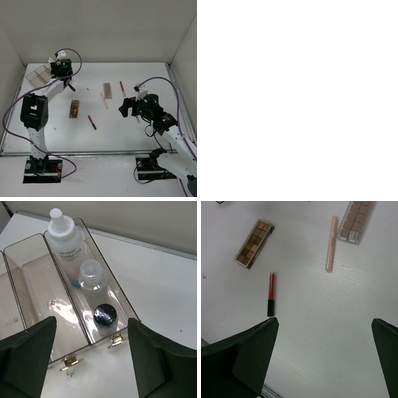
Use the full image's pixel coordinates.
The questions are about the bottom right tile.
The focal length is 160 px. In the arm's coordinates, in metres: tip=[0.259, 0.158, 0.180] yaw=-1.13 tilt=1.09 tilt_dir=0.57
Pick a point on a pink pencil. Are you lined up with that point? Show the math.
Pink pencil: pixel (331, 244)
Spot straight below the gripper: (347, 328)
Gap right in the image ≈ -0.027 m
Gap up in the image ≈ 0.182 m
Image right, in the arm's axes = (cos(yaw), sin(yaw)) = (cos(-1.13), sin(-1.13)) = (0.427, -0.904)
Image up, in the arm's axes = (-sin(yaw), cos(yaw)) = (0.904, 0.427)
Move = gap right × image right + gap up × image up = -0.027 × (0.427, -0.904) + 0.182 × (0.904, 0.427) = (0.153, 0.102) m
New position = tip + move = (0.259, 0.158) + (0.153, 0.102) = (0.412, 0.260) m
Distance to move = √(0.153² + 0.102²) = 0.184 m
Lined up (within 0.02 m)? 0.184 ≥ 0.02, so no
